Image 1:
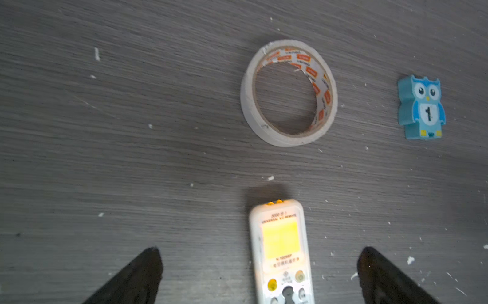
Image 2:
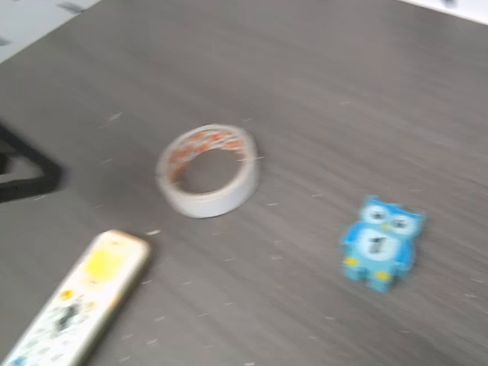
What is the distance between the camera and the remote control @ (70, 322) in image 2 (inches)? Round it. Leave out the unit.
12
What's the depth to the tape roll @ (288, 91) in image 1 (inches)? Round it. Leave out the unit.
8
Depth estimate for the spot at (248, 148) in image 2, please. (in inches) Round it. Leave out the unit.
15
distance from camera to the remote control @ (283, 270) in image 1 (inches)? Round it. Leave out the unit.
7
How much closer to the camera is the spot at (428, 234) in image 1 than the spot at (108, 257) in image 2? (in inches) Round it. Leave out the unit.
4
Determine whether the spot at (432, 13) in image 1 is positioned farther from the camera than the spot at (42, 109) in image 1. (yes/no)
Yes.
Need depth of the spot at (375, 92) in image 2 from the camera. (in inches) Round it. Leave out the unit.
16
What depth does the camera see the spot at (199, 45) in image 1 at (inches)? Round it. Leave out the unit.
8
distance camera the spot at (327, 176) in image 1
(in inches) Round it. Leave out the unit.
8
